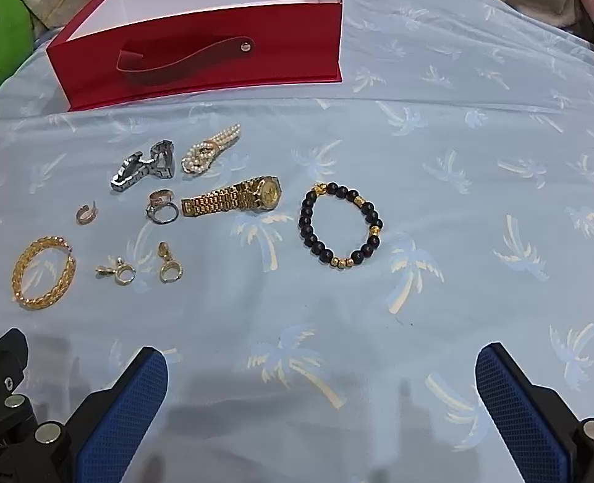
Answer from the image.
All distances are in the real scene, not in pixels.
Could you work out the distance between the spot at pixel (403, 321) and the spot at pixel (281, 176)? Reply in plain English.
A straight line from the spot at pixel (403, 321) to the spot at pixel (281, 176) would be 14.2 cm long.
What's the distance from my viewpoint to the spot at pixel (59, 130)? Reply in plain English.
The picture puts the spot at pixel (59, 130) at a depth of 34.7 cm.
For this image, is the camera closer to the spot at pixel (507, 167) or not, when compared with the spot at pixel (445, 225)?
No.
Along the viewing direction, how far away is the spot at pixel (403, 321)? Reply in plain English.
The spot at pixel (403, 321) is at a depth of 20.9 cm.
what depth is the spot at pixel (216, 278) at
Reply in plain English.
From where the picture was taken, the spot at pixel (216, 278) is about 23.1 cm away.
